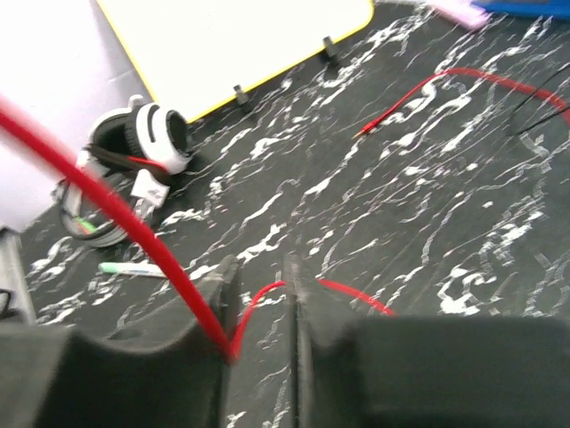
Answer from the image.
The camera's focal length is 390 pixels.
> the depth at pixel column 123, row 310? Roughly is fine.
Maybe 17 inches.
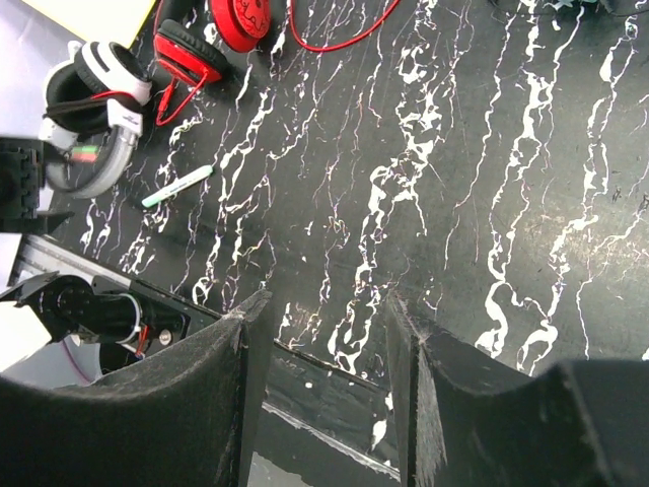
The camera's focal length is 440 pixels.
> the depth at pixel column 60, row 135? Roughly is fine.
Maybe 23 inches.
